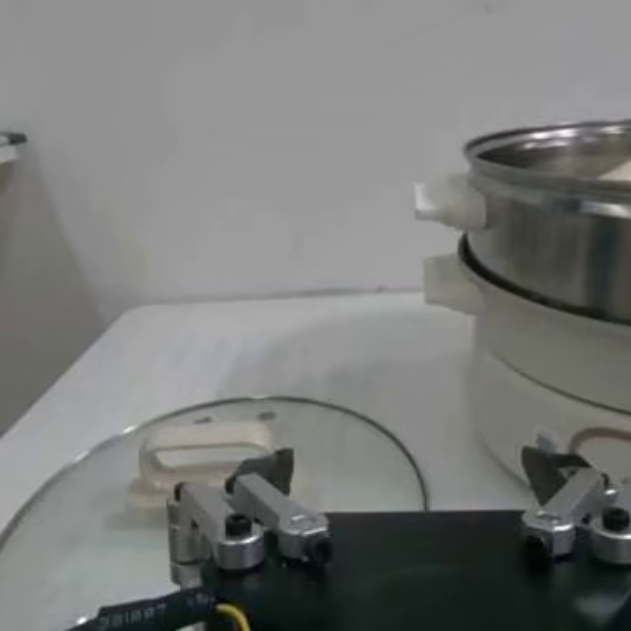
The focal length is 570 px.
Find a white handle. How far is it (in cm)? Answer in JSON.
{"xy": [449, 201], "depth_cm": 36.3}
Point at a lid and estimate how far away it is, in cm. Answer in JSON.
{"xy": [80, 559], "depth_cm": 35.9}
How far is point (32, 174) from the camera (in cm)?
67.4
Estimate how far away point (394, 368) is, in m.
0.563
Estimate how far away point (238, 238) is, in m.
0.711
